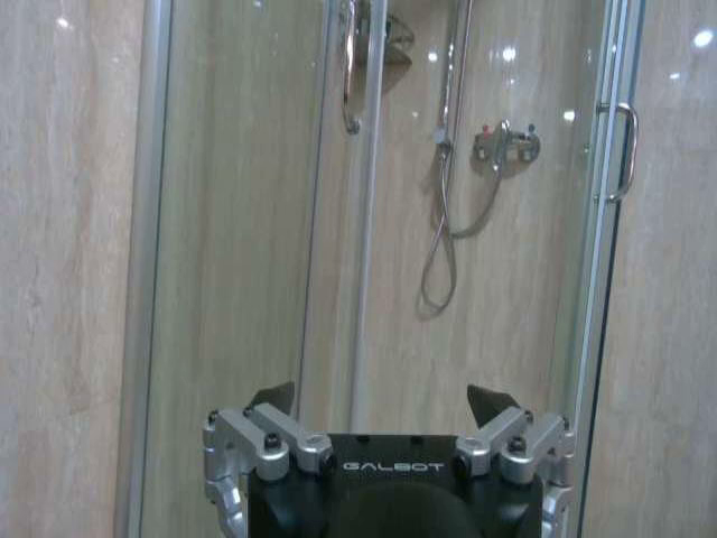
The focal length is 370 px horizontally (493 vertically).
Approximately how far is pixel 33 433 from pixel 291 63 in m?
0.882

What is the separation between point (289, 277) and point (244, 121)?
0.373 metres

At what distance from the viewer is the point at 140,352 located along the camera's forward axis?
722mm

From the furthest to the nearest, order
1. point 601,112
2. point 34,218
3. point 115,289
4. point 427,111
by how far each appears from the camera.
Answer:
point 427,111 > point 601,112 > point 115,289 > point 34,218

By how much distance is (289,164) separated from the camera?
1115mm

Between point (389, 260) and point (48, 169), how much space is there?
988 mm

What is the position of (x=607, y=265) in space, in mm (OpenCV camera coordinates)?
(517, -13, 765)

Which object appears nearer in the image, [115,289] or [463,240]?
[115,289]

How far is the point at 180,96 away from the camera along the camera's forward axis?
76.1 cm

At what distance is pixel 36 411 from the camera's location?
1.981 ft

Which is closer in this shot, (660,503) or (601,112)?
(601,112)

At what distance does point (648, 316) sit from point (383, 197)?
85.8 centimetres

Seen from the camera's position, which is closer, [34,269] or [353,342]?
[34,269]

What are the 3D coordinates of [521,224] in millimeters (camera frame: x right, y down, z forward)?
(525, -119, 1201)

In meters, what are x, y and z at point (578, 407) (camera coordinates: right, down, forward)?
(0.450, 0.209, 0.755)

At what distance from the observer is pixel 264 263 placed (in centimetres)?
101.0

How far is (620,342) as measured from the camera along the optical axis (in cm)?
108.6

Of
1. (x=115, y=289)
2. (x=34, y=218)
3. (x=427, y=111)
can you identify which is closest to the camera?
(x=34, y=218)

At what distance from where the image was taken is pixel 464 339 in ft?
4.113

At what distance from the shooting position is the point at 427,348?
129.9cm

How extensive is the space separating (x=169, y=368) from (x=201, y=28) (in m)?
0.558

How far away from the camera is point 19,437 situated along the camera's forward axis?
586mm

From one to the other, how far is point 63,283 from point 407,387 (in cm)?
101.5
